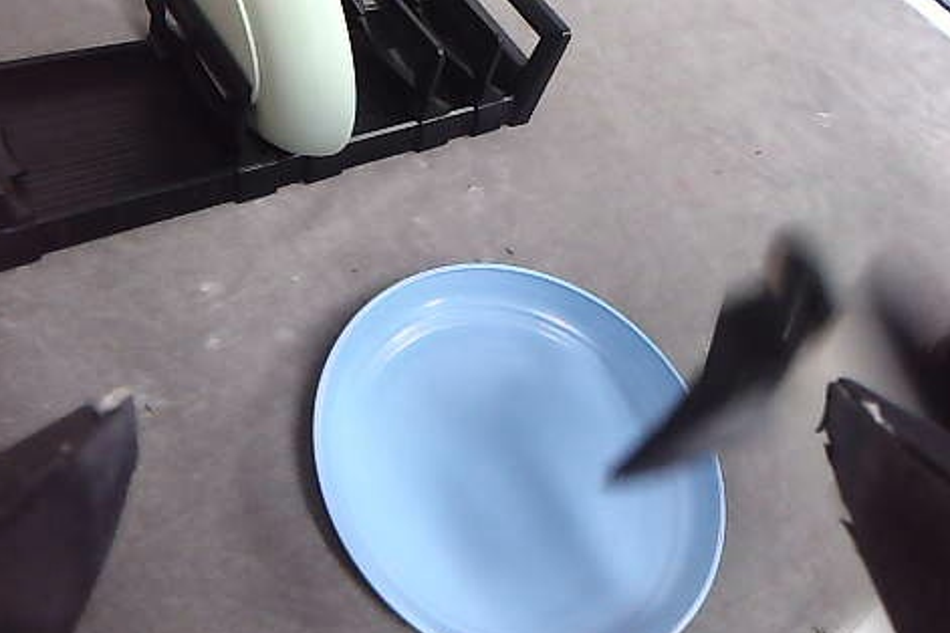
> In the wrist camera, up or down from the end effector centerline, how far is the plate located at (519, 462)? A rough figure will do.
8 in down
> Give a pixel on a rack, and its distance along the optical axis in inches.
(184, 132), 20 in
